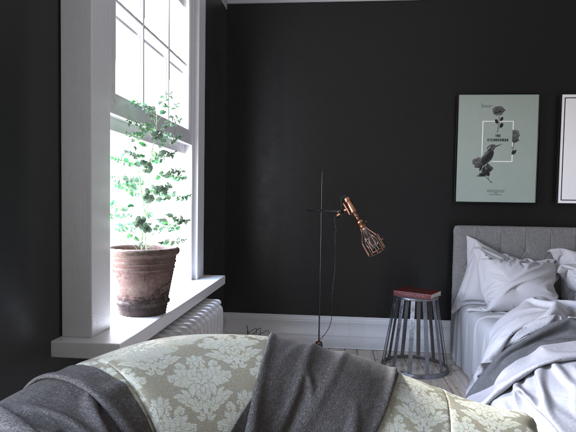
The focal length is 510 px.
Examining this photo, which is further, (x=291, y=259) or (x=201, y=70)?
(x=291, y=259)

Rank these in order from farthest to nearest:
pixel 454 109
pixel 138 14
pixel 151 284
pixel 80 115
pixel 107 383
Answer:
pixel 454 109, pixel 138 14, pixel 151 284, pixel 80 115, pixel 107 383

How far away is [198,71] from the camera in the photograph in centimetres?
378

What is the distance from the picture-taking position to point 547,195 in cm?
508

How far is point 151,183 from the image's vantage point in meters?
3.86

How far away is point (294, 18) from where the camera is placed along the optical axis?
5.26m

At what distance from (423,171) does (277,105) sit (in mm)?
1631

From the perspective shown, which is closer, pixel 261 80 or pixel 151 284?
pixel 151 284

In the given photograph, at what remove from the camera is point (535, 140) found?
5.03 m

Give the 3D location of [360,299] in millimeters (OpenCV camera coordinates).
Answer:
(745, 856, 5274)

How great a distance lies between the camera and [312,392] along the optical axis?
1252 millimetres

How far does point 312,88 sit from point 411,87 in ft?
3.27

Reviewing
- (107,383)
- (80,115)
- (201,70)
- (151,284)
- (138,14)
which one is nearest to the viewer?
(107,383)

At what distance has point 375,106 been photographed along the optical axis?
5.21 m

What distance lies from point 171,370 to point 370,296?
4.26 m

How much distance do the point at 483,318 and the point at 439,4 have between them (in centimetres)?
308

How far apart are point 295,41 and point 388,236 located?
220cm

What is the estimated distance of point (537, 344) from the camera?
10.2 feet

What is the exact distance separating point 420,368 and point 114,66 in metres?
3.68

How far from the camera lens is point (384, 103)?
5200 mm

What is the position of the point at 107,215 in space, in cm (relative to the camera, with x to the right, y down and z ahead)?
(-81, 0, 230)

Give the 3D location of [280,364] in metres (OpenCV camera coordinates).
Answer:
(-0.02, 0.37, 1.28)
